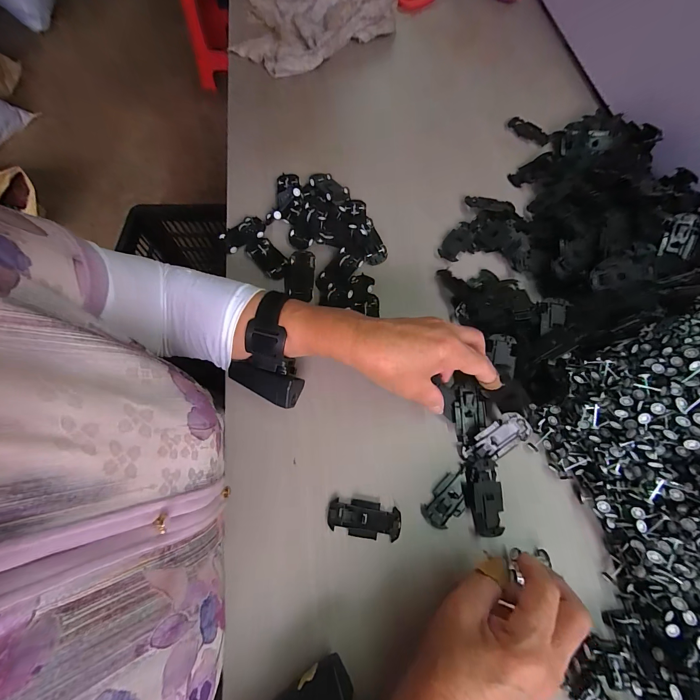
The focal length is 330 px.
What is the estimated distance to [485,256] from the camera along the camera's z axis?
0.404 metres

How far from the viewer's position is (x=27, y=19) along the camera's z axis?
5.344 ft

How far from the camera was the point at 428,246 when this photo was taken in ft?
1.342

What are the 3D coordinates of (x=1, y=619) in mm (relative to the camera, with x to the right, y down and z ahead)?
(-133, 103, 127)

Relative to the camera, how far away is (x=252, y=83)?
53.1 centimetres

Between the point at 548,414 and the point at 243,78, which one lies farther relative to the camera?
the point at 243,78

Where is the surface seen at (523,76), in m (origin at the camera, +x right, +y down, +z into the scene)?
(0.263, -0.415, 0.502)

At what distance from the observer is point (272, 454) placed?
319mm

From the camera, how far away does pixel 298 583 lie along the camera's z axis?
281 millimetres

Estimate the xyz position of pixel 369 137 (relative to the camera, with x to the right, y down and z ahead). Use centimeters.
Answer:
(3.4, -37.2, 58.1)

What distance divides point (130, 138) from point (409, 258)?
1704 millimetres

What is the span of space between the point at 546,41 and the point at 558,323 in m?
0.514

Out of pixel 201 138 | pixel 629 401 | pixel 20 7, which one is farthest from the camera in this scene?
pixel 20 7

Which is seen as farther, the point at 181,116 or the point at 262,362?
the point at 181,116

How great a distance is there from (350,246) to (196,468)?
27.9 cm

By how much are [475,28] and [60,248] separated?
708mm

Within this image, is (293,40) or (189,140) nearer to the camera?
(293,40)

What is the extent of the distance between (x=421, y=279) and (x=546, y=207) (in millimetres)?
184

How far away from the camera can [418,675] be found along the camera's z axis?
217 mm

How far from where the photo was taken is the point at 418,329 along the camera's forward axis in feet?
0.888

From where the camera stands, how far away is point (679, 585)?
260 millimetres

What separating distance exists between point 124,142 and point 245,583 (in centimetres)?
185.0

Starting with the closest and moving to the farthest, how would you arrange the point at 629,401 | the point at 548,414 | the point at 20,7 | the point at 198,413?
the point at 198,413 < the point at 629,401 < the point at 548,414 < the point at 20,7
